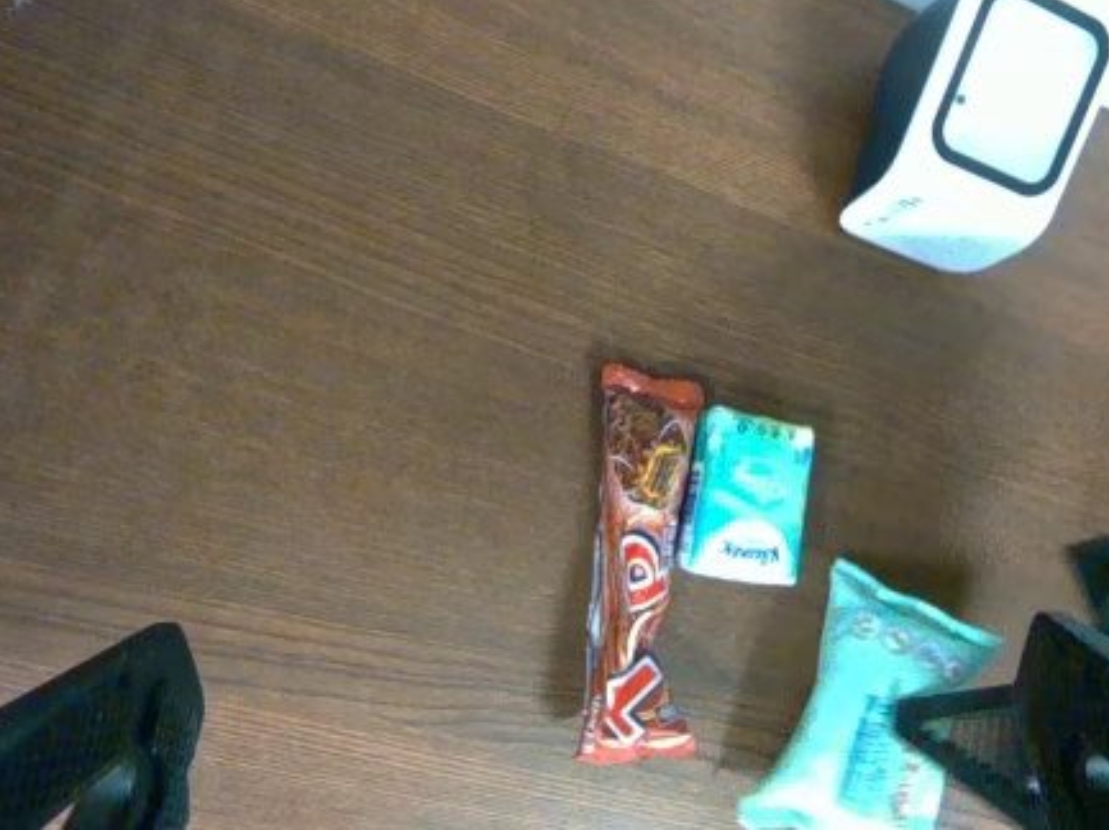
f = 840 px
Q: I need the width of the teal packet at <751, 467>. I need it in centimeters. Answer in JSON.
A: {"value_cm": 5.3}
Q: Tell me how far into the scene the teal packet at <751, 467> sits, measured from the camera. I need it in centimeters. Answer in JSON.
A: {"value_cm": 37.8}
